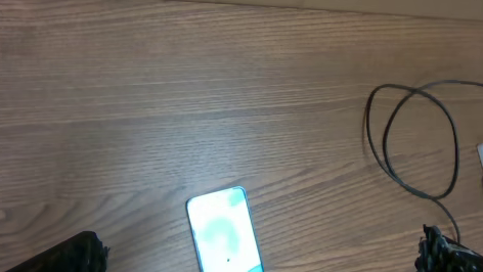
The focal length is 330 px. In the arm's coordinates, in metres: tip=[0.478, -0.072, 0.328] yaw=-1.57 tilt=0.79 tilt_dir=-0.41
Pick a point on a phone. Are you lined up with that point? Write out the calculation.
Phone: pixel (217, 211)
Where the gripper would land if it went straight down: (158, 222)
Error right in the picture ≈ 0.068 m
Error up in the picture ≈ 0.015 m
Picture right, in the arm's axes = (cos(yaw), sin(yaw)) = (cos(-1.57), sin(-1.57)) = (0.001, -1.000)
Picture up, in the arm's axes = (-sin(yaw), cos(yaw)) = (1.000, 0.001)
Move = error right × picture right + error up × picture up = 0.068 × (0.001, -1.000) + 0.015 × (1.000, 0.001) = (0.015, -0.068) m
Target = tip + move = (0.478, -0.072) + (0.015, -0.068) = (0.493, -0.140) m
Length of the move = √(0.015² + (-0.068)²) = 0.070 m
Lined up (within 0.02 m)? 0.070 ≥ 0.02, so no
